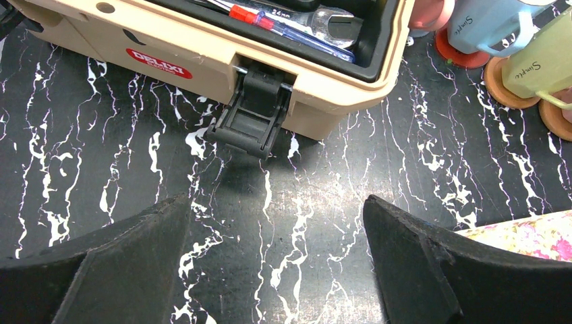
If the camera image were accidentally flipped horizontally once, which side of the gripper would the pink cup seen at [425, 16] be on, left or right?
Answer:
left
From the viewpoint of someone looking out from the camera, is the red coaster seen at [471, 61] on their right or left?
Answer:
right
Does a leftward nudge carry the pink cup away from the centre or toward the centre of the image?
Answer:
toward the centre
